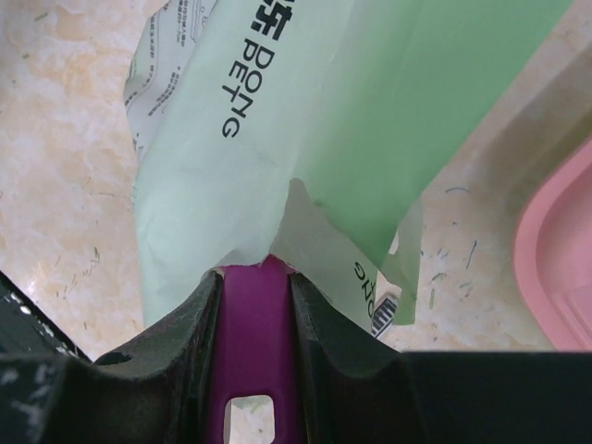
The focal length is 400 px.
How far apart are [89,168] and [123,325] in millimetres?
157

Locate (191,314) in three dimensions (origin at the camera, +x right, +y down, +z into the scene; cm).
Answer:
(-2.6, 2.3, 9.9)

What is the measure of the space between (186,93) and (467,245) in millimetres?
275

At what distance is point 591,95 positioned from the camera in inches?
12.40

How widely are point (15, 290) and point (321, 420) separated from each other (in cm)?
44.7

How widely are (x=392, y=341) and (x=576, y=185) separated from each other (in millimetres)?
188

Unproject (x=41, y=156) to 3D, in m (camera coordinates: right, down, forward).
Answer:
(-0.251, -0.064, 0.377)

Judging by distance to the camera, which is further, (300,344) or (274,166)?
(274,166)

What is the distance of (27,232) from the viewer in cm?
39.0

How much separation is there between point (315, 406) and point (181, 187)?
98 millimetres

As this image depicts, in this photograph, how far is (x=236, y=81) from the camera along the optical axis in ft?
0.448

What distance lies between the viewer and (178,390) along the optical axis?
0.060 meters

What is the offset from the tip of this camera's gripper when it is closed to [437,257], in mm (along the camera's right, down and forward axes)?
(132, 9, 195)

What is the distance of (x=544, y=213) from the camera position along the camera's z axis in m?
0.250

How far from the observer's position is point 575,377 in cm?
3.4

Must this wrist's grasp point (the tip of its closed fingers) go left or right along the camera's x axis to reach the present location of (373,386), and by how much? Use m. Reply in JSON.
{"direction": "right", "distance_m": 0.022}

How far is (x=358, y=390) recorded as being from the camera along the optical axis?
45 millimetres

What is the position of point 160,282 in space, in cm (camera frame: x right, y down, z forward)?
(-5.4, 2.4, 15.6)

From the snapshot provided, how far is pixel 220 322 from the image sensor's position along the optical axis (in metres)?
0.110

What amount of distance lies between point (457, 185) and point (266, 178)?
24.5 cm

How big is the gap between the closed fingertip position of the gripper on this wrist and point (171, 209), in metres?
0.043

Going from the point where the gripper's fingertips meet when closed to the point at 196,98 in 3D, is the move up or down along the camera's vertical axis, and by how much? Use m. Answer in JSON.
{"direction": "up", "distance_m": 0.066}

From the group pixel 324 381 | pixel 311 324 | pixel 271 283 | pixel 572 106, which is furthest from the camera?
pixel 572 106

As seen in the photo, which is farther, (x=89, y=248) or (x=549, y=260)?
(x=89, y=248)

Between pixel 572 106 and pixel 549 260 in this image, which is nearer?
pixel 549 260

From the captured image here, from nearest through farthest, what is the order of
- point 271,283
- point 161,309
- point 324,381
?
point 324,381
point 271,283
point 161,309

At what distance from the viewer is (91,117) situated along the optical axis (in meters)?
0.366
